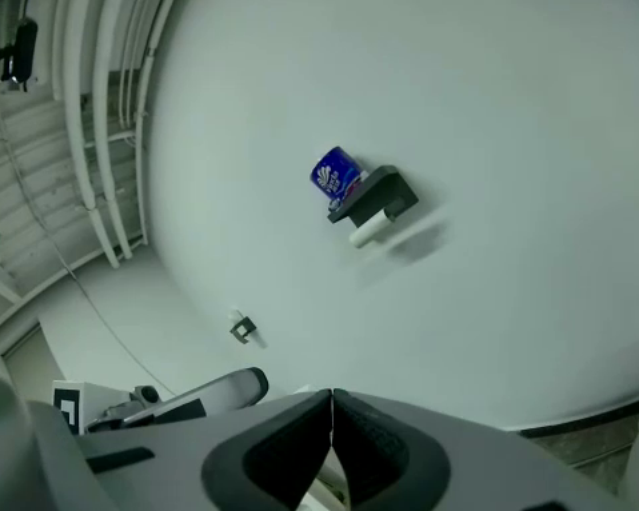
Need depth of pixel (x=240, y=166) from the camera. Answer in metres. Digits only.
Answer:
0.712
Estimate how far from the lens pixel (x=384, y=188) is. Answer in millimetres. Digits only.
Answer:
457
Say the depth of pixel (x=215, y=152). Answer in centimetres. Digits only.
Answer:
76.8
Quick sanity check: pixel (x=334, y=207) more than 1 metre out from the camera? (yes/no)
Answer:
No.
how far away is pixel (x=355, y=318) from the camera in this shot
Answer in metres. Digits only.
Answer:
0.666
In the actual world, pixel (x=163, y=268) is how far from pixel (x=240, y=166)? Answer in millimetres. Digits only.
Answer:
2081
